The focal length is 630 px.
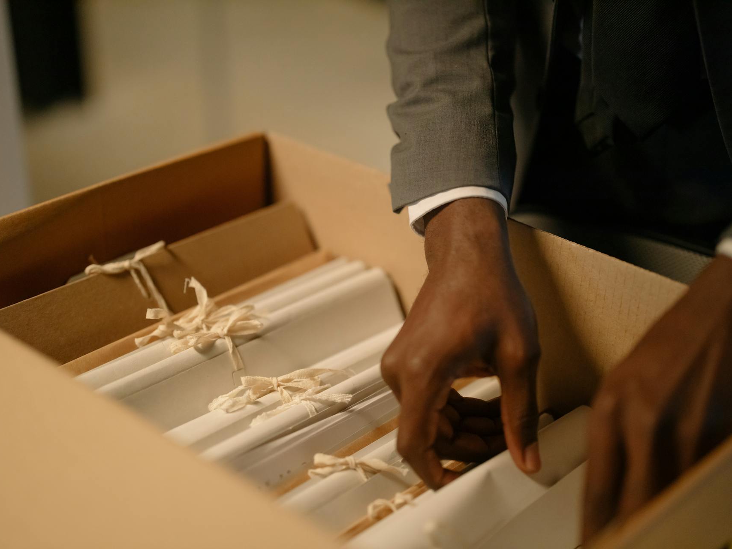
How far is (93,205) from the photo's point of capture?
2.26 ft

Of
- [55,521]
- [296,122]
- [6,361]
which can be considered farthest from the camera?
[296,122]

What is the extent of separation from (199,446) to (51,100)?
216 centimetres

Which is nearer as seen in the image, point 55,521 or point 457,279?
point 55,521

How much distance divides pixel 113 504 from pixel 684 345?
1.03 ft

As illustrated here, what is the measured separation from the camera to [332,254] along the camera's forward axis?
83 centimetres

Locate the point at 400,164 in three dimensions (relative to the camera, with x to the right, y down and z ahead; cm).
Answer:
(3, -10, 59)

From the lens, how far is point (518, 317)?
0.44 meters

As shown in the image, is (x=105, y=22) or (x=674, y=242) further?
(x=105, y=22)

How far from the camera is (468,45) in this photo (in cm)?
62

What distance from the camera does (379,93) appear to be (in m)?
2.03

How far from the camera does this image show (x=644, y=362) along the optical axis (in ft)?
1.09

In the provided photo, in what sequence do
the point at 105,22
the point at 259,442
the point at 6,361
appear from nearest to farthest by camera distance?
the point at 6,361 < the point at 259,442 < the point at 105,22

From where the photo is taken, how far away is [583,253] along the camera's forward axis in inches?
20.3

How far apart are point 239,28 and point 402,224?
2.02m

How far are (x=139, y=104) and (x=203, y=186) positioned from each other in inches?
70.9

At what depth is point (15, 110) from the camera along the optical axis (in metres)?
1.02

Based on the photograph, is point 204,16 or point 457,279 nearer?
point 457,279

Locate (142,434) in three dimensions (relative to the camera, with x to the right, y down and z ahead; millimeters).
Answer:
(-126, 90, 356)

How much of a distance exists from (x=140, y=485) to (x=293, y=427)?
207 millimetres

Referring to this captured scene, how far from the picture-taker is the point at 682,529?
34 centimetres

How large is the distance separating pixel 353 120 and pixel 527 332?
165 centimetres

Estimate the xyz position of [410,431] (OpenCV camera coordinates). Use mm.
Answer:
(29, 103, 416)
